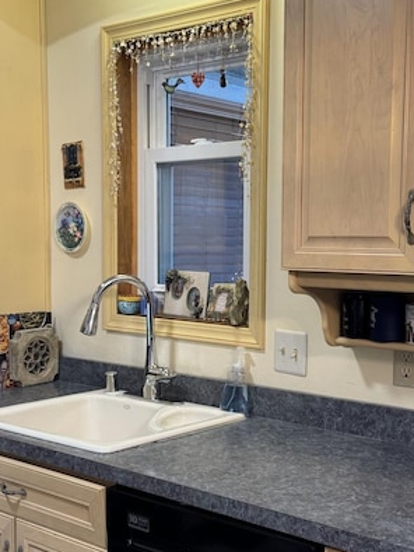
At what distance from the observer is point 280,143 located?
2.34 meters

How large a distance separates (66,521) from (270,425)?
61 cm

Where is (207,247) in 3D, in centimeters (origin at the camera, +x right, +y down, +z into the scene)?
(0, -9, 265)

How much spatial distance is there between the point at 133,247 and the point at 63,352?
51 centimetres

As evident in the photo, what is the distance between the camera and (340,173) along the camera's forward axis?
181 cm

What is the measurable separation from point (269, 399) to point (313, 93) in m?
0.91

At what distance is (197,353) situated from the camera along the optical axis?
259cm

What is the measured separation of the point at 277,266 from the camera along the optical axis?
2356 millimetres

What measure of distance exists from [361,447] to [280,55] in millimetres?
1109

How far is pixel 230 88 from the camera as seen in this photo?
8.48 feet

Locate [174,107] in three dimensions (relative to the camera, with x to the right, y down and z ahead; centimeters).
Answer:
(-11, -56, 277)

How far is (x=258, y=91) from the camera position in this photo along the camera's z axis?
2367 millimetres

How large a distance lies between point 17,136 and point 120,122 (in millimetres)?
427

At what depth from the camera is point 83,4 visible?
2.91 m

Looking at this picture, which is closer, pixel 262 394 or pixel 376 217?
pixel 376 217

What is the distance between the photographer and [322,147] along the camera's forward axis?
1.84 metres

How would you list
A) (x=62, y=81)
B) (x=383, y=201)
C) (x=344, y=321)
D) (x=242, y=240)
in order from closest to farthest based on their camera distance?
(x=383, y=201), (x=344, y=321), (x=242, y=240), (x=62, y=81)

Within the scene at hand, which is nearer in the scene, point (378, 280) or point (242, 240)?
point (378, 280)

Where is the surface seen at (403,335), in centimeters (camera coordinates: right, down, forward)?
(47, 14, 195)

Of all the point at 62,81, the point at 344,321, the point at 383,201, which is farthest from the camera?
the point at 62,81

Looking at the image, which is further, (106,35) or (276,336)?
(106,35)

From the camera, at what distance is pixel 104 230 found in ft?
9.40

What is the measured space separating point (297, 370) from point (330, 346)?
139 millimetres
